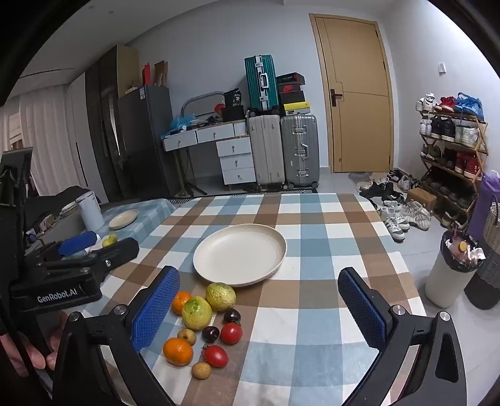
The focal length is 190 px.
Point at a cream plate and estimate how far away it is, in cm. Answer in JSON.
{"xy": [243, 254], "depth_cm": 41.5}
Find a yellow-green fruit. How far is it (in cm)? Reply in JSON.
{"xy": [197, 310], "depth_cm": 24.4}
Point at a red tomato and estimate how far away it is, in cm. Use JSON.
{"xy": [231, 333], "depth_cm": 22.8}
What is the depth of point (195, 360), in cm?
20.8
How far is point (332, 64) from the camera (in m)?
1.664
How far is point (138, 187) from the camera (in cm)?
220.1
